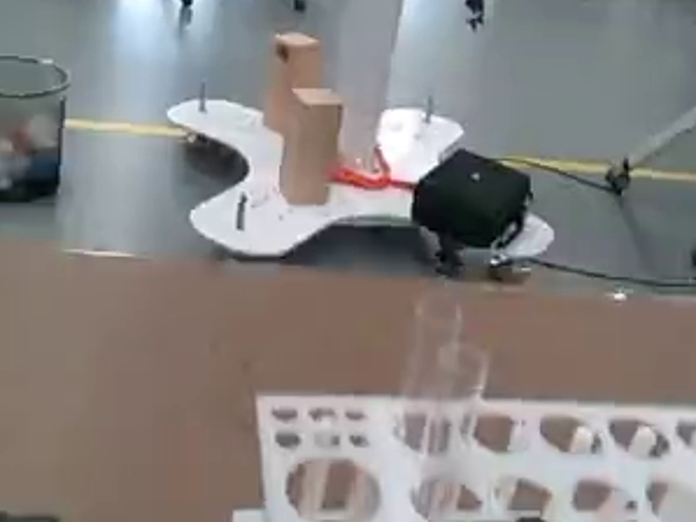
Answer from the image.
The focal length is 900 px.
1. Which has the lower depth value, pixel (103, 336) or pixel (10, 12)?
Pixel (103, 336) sits closer.
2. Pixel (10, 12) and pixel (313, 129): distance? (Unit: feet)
Approximately 6.2 ft.
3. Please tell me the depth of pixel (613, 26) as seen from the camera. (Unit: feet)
Looks like 14.8 ft.
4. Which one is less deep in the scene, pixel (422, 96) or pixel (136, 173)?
Pixel (136, 173) is nearer the lens.
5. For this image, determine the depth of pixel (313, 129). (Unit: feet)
Looks like 6.4 ft.
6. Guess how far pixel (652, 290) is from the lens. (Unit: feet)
Its depth is about 7.3 ft.
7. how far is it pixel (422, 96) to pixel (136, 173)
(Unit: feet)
approx 4.0 ft
